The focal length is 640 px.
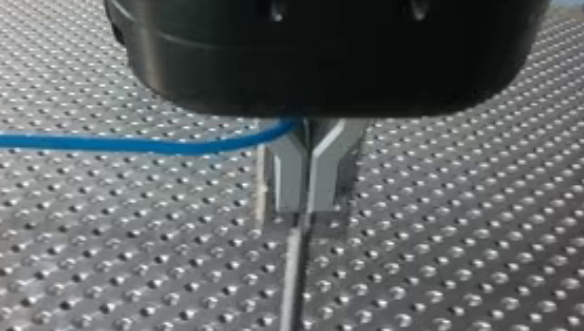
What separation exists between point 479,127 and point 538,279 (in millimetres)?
182

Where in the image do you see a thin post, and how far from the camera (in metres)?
(289, 306), 0.247 metres

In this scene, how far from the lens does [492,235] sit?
407 millimetres

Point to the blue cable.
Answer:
(43, 142)

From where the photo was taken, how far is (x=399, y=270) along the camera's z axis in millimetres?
370

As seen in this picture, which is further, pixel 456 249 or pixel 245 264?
pixel 456 249

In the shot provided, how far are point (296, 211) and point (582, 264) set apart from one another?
24.9 cm

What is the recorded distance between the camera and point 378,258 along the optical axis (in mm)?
376

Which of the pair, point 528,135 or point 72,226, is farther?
point 528,135

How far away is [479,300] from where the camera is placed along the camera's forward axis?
355mm

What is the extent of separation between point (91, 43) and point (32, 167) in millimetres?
223

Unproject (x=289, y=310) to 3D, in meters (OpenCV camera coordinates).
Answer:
(-0.001, 0.056, 0.247)

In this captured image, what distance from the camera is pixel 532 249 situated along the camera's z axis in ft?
1.31

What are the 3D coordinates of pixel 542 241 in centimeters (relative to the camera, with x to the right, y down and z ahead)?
(15.4, 4.7, 40.7)

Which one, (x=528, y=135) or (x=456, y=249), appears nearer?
(x=456, y=249)

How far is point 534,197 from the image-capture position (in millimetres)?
450

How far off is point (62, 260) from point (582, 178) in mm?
361

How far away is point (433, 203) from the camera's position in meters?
0.43

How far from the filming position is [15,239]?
35.9cm
